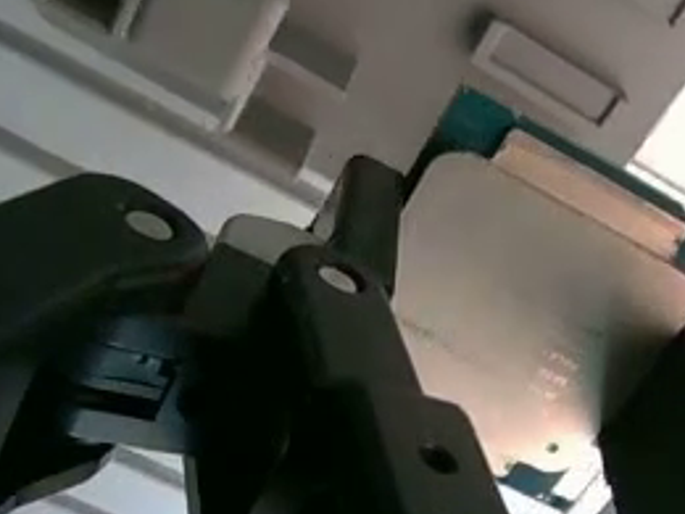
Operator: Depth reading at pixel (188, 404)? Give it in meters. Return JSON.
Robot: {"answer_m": 0.108}
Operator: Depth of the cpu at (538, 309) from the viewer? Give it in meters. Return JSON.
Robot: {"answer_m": 0.141}
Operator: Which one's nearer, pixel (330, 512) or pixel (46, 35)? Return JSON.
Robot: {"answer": "pixel (330, 512)"}
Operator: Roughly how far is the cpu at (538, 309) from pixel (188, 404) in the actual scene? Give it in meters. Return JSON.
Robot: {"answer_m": 0.054}
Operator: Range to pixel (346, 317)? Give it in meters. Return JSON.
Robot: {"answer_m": 0.102}
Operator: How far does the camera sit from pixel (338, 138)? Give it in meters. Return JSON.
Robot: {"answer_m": 0.401}
